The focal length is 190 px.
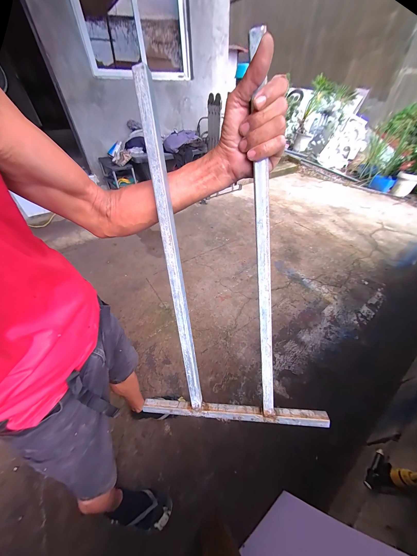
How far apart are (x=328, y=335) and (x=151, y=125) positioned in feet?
5.172

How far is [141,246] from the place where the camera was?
7.558 ft

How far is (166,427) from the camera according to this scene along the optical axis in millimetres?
989

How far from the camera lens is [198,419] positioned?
1.027m

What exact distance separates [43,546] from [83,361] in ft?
3.149

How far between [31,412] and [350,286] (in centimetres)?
207.7

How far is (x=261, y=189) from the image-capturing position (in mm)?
265

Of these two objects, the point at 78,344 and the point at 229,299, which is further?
the point at 229,299

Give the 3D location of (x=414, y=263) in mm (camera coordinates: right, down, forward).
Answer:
(2004, -144, 1862)

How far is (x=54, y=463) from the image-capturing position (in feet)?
1.337

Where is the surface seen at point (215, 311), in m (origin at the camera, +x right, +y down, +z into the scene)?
(0.052, 0.269, 1.521)

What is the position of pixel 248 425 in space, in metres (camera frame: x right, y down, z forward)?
(0.209, 0.777, 1.007)

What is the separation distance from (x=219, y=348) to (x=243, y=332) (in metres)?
0.210

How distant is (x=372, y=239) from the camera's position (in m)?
2.195

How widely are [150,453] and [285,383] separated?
80.4 centimetres

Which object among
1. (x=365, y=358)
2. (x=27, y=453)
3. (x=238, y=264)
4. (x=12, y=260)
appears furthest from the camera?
(x=238, y=264)

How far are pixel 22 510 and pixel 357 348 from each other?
191.6cm

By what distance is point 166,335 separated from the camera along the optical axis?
1.368 m

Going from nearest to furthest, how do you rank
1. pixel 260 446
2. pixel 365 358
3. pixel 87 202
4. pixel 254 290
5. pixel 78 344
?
pixel 87 202
pixel 78 344
pixel 260 446
pixel 365 358
pixel 254 290

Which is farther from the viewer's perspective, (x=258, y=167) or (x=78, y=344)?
(x=78, y=344)

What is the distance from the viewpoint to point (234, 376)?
117.7cm

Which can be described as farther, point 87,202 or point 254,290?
point 254,290

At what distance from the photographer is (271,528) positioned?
739 mm
